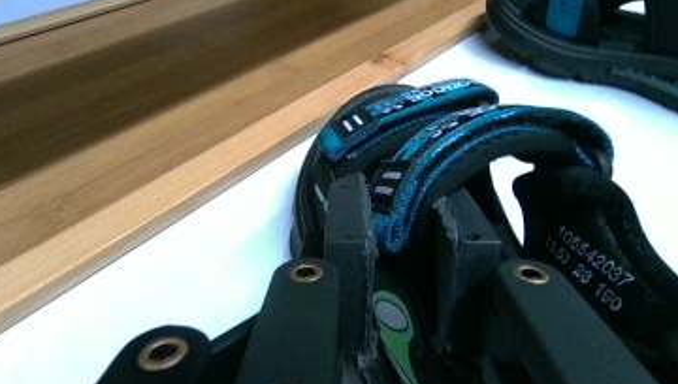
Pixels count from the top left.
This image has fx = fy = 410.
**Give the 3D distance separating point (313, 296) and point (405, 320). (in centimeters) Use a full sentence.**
From point (313, 296) to point (405, 320) it is 3.0 centimeters.

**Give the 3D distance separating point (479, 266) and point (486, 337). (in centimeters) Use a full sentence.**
From point (479, 266) to point (486, 337) it is 1.4 centimeters.

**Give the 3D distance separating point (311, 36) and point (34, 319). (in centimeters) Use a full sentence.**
From point (311, 36) to point (34, 319) it is 22.6 centimeters.

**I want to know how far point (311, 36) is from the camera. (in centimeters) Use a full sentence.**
Point (311, 36) appears at a camera distance of 28.9 centimeters.

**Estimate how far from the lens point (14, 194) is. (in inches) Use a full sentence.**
Point (14, 194) sits 7.5 inches from the camera.

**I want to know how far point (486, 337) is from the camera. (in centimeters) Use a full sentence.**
Seen from the camera, point (486, 337) lies at a depth of 7.4 centimeters.

